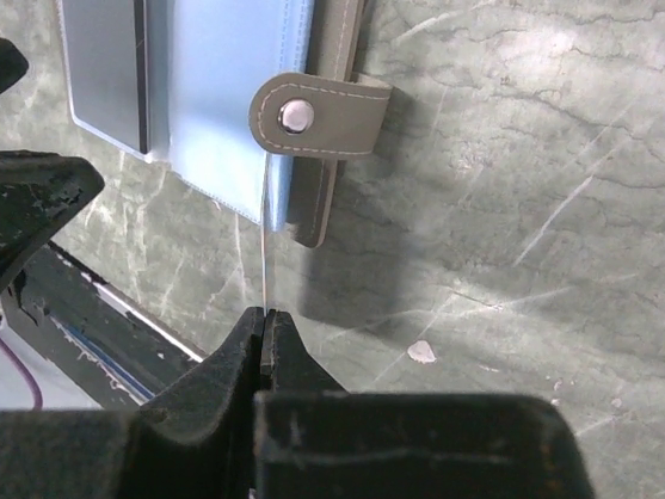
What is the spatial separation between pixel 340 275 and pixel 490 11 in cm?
9.8

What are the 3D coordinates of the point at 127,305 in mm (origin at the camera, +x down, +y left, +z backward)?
(33, 123, -300)

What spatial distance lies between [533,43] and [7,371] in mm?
554

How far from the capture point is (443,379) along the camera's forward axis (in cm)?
18.3

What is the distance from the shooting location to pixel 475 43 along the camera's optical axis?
0.136 metres

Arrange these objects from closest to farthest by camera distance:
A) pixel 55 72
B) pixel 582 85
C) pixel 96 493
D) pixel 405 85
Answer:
1. pixel 96 493
2. pixel 582 85
3. pixel 405 85
4. pixel 55 72

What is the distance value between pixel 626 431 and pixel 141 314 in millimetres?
240

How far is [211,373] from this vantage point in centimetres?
9.5

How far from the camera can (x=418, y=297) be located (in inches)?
6.92

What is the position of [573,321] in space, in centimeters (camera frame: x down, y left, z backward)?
(2.0, -6.6, -14.9)

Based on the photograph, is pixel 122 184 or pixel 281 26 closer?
pixel 281 26

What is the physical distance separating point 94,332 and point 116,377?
34 mm

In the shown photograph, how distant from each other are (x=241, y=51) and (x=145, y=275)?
0.152 m

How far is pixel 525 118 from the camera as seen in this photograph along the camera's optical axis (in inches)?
5.37

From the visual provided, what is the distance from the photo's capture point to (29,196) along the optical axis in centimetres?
12.3

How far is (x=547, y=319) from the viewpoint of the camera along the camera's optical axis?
153 mm

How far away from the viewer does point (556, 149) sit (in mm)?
135

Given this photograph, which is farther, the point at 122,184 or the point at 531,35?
the point at 122,184

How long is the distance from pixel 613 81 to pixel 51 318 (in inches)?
14.80

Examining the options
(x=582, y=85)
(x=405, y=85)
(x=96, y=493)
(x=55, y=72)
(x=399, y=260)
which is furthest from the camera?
(x=55, y=72)

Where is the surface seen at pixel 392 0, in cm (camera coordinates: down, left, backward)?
(-6.8, -1.6, -14.4)

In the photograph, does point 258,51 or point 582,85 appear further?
point 258,51

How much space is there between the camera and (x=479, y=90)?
0.459 feet
